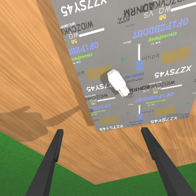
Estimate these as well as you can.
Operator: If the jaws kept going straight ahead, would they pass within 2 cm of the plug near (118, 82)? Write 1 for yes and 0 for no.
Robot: 0
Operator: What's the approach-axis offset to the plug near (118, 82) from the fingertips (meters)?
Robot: Around 0.051 m.
